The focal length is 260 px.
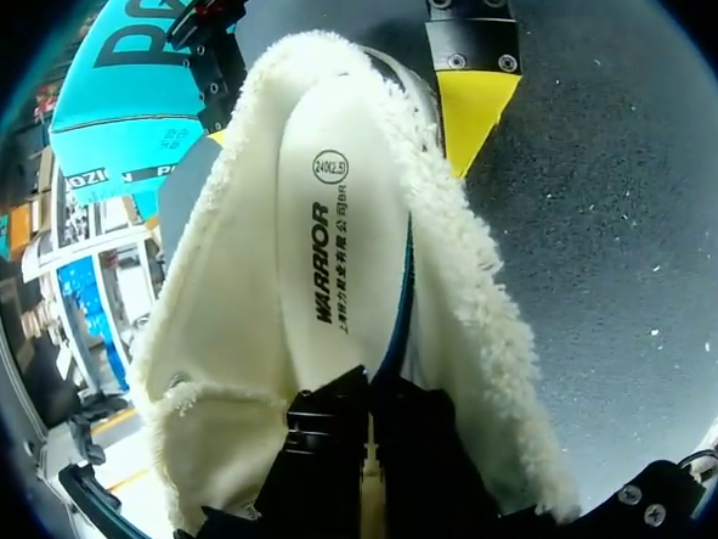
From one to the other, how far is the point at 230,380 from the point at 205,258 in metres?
0.04

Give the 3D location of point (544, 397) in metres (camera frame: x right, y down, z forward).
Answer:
(0.078, 0.053, 0.077)

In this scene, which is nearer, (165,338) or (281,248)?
(165,338)

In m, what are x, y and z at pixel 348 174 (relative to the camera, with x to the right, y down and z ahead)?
(-0.004, -0.031, 0.081)

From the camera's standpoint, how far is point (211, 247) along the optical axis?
2.94 inches

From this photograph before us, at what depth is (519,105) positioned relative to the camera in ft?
0.20

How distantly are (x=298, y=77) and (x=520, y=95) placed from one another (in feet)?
0.26

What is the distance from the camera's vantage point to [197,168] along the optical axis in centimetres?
20.1

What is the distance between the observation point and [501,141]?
7.0 cm

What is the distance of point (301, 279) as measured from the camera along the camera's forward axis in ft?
0.31

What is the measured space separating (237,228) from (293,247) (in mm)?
22

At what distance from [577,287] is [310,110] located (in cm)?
11.3

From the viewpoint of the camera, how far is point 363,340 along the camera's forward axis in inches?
3.81

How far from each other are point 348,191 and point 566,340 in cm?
9.7

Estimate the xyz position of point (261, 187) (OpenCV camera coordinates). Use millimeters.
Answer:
(-36, -30, 87)

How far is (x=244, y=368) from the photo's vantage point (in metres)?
0.09

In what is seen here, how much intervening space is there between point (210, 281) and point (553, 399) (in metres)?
0.14

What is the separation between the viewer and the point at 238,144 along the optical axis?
7.4 cm

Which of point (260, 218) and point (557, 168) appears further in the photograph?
point (260, 218)

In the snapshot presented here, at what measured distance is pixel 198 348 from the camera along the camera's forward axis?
0.229 ft
